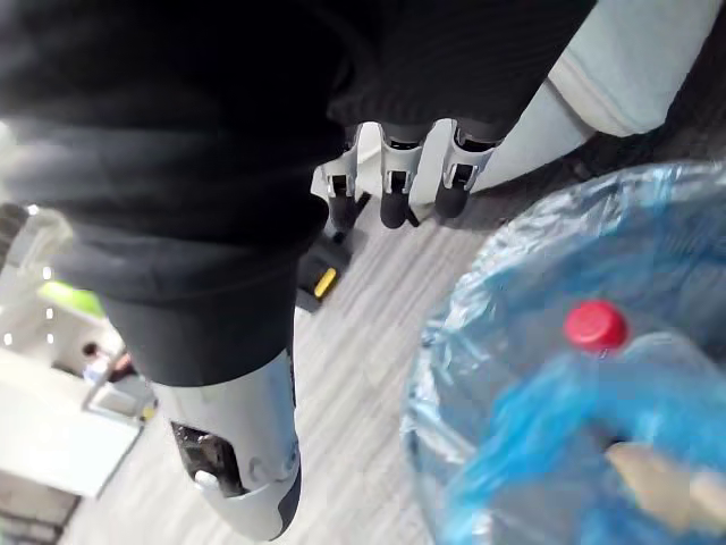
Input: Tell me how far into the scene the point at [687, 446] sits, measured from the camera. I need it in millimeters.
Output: 89
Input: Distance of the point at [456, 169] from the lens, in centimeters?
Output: 13.8
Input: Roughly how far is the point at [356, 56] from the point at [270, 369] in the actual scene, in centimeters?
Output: 5.9
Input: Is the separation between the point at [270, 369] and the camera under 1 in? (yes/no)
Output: No
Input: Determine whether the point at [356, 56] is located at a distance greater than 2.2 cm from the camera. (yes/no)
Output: Yes
